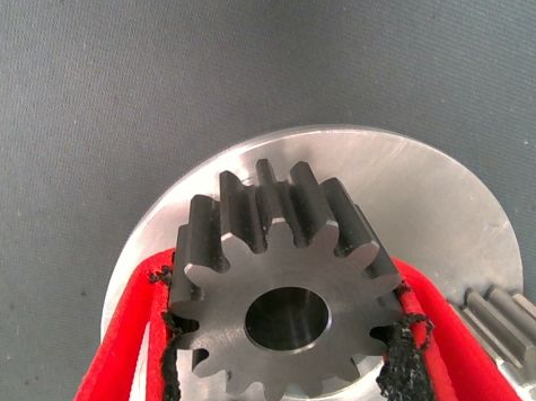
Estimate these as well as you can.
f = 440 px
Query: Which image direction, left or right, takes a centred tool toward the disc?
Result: right
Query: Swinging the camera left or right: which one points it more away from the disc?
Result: left
